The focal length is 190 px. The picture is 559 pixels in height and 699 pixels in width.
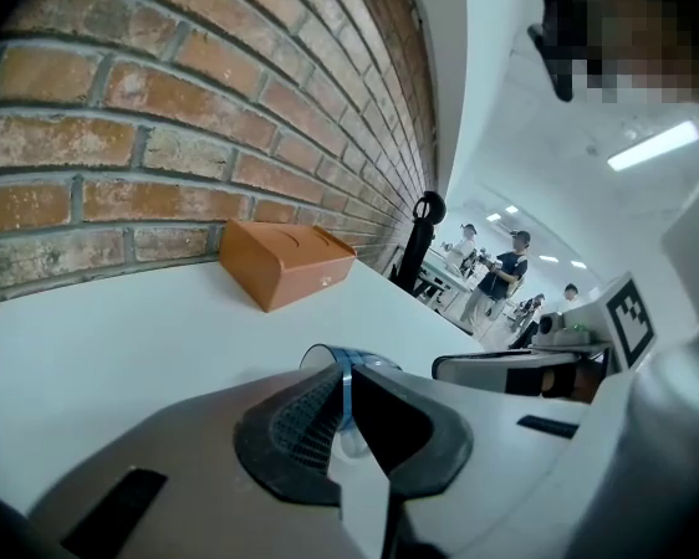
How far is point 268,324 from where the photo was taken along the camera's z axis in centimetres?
23.1

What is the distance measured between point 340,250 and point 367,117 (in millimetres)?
333

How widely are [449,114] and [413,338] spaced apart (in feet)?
2.700

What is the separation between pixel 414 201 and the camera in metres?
1.278

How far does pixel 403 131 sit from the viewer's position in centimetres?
52.9

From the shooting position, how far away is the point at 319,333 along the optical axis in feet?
0.868

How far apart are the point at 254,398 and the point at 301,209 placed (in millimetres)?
387

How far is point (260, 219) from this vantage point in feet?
1.023

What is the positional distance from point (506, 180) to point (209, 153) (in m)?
3.282

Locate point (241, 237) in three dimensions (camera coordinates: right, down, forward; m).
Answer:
(-0.154, -0.059, 0.242)

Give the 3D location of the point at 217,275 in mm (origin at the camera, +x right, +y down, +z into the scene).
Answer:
(-203, -6, 252)

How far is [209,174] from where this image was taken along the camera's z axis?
0.622ft

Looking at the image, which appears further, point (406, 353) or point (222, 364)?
point (406, 353)

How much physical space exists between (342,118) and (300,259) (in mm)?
305

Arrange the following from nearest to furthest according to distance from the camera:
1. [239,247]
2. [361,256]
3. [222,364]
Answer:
1. [222,364]
2. [239,247]
3. [361,256]

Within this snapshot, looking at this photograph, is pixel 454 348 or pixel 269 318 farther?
pixel 454 348

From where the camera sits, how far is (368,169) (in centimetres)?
51.6

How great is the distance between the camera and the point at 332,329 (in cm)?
28.5

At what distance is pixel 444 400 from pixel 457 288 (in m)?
1.803

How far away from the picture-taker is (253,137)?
20.5 cm

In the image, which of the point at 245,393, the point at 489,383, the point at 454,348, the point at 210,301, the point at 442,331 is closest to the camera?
the point at 245,393

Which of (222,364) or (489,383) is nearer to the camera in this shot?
(489,383)

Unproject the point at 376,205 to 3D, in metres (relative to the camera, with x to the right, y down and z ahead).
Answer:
(0.110, -0.303, 0.731)
